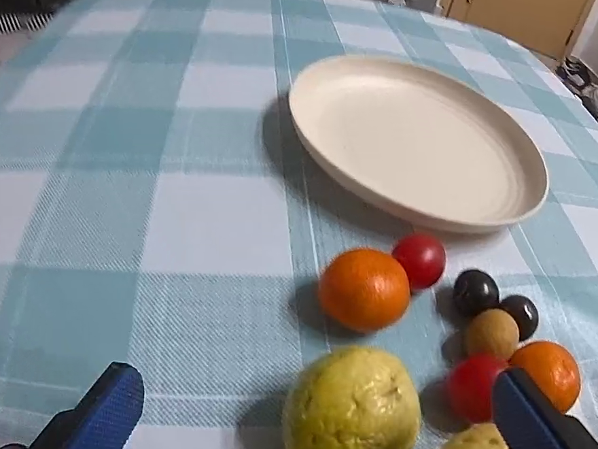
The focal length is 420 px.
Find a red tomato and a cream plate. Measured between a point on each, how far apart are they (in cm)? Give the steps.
Red tomato: pixel (418, 261), depth ≈ 19.6 cm
Cream plate: pixel (416, 145), depth ≈ 29.4 cm
Offset across the image ≈ 8.4 cm
Depth offset = 29.4 - 19.6 = 9.8 cm
Straight-line distance = sqrt(offset across the image^2 + depth offset^2) = sqrt(8.4^2 + 9.8^2) = 12.9 cm
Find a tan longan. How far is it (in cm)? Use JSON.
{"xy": [493, 334], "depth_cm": 17.8}
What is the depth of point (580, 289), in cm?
23.9
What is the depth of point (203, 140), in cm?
25.9
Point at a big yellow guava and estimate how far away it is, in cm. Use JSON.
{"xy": [352, 412], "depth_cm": 12.2}
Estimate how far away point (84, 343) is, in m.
0.160
